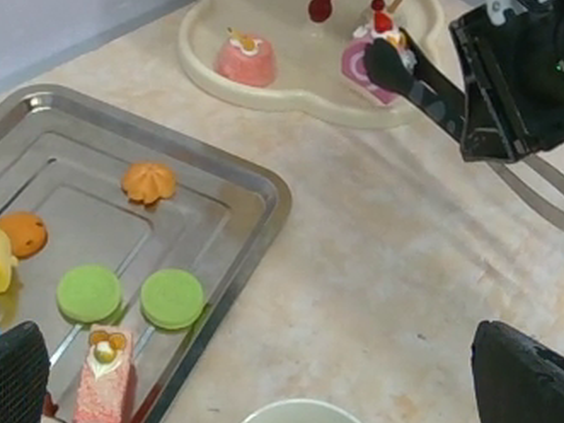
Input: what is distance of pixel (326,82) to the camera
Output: about 68.7 centimetres
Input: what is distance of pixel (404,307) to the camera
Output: about 53.7 centimetres
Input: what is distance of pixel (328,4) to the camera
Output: about 72.4 centimetres
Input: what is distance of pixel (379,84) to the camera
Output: about 57.0 centimetres
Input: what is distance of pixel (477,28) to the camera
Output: about 45.5 centimetres
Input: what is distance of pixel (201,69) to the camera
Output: about 66.2 centimetres
